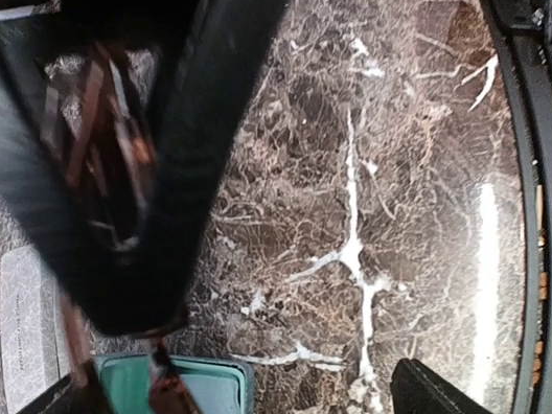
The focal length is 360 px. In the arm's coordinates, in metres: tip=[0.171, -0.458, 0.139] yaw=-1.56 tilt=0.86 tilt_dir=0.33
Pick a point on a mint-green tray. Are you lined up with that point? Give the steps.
Mint-green tray: pixel (220, 384)
Going straight down, the gripper lands at: (318, 358)
Offset right in the image ≈ -0.063 m
Offset up in the image ≈ -0.016 m
Image right, in the arm's axes = (cos(yaw), sin(yaw)) = (cos(-1.56), sin(-1.56)) = (0.011, -1.000)
Image up, in the arm's axes = (-sin(yaw), cos(yaw)) = (1.000, 0.011)
Move = offset right × image right + offset up × image up = -0.063 × (0.011, -1.000) + (-0.016) × (1.000, 0.011) = (-0.017, 0.063) m
Target = tip + move = (0.171, -0.458) + (-0.017, 0.063) = (0.154, -0.395) m
Length of the move = √((-0.017)² + 0.063²) = 0.065 m
Lined up (within 0.02 m)? 0.065 ≥ 0.02, so no
